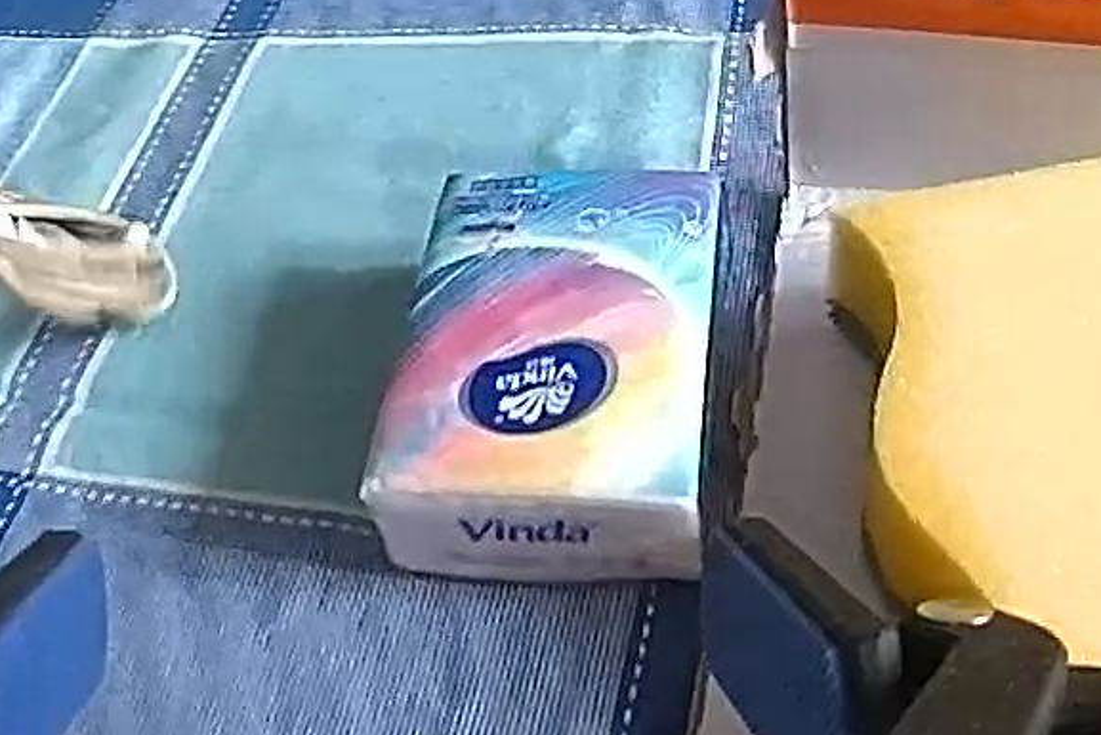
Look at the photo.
If the arm picks up objects in order from the right of the image to the left, which does it grab first, the Vinda tissue pack or the yellow sponge?
Answer:
the yellow sponge
If someone pokes the right side of the Vinda tissue pack from the camera's perspective, does it slide farther or closer with respect to the yellow sponge?
Answer:
farther
Would cropping away the right half of the photo leave the part of the blue checked cloth at 317,56 in it?
Answer:
yes
